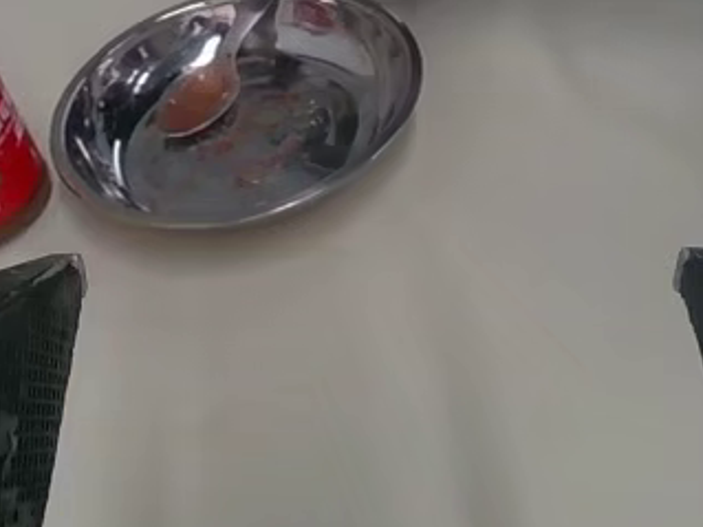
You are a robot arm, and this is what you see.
The jam @ <195, 102> and the spoon @ <239, 36> are 35mm apart.
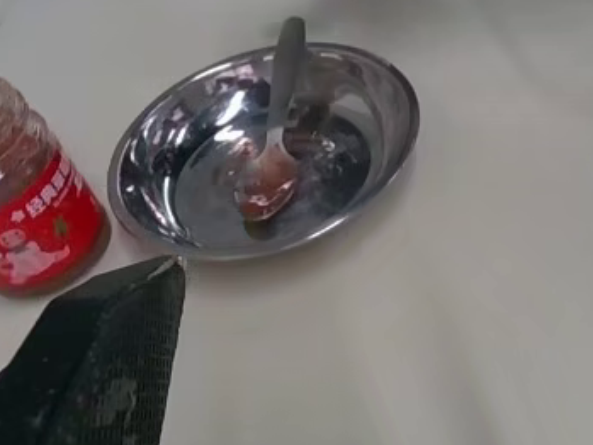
The point at <388, 411> and the spoon @ <274, 146> are 143mm apart.
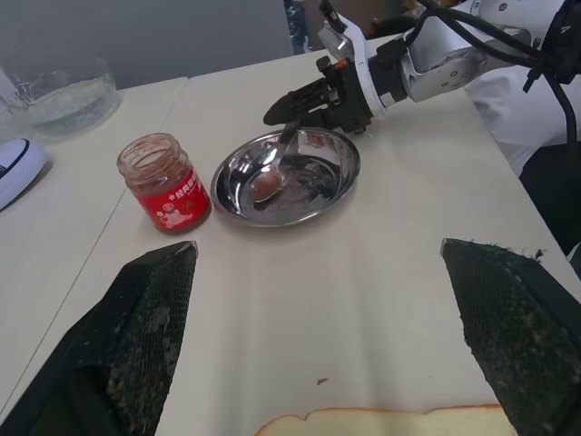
The point at <420, 371> and the spoon @ <273, 173> are 218mm apart.
